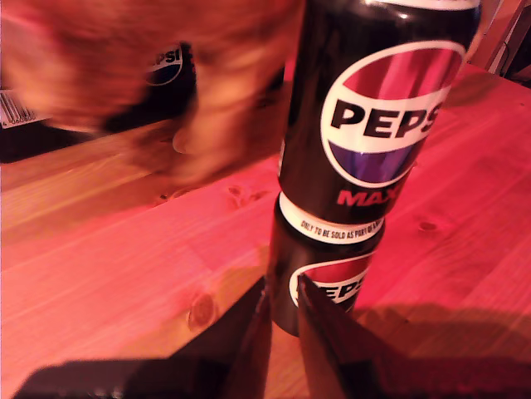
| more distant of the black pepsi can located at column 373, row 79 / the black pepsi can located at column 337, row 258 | the black pepsi can located at column 337, row 258 |
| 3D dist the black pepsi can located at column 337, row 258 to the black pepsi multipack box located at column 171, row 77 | 12.8 in |
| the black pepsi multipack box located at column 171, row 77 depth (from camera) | 16.8 in |
